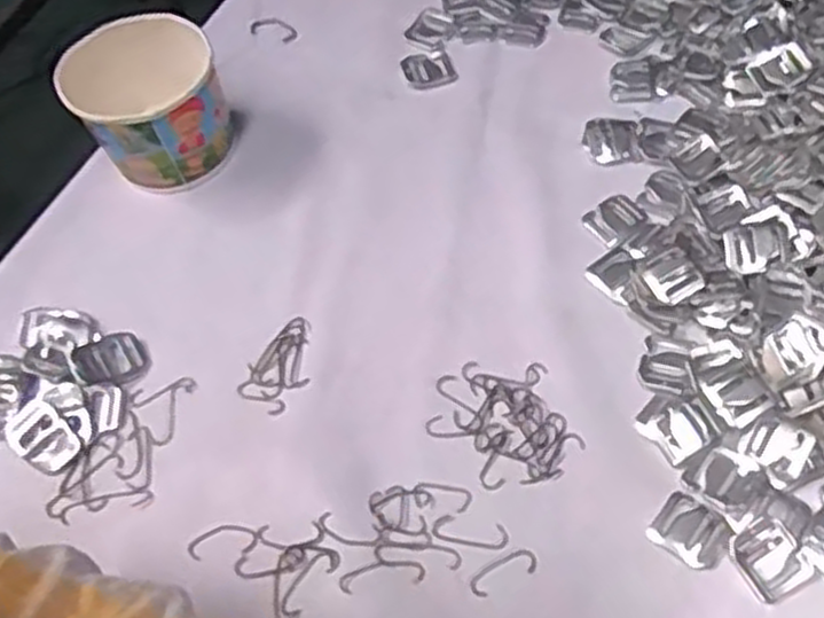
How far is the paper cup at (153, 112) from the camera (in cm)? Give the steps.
Edge pixels: (94, 28), (215, 169)
Actual size ≈ 12.0 cm
Apparent size = √((215 - 94)² + (169 - 28)²) = 186 px
Focal length ≈ 880 px
Depth = focal length · actual size / apparent size = 880 · 12.0 / 186 = 56.8 cm
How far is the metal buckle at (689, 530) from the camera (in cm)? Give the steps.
Edge pixels: (659, 511), (725, 555)
Actual size ≈ 3.9 cm
Apparent size = √((725 - 659)² + (555 - 511)²) = 79 px
Depth = focal length · actual size / apparent size = 880 · 3.9 / 79 = 43.4 cm
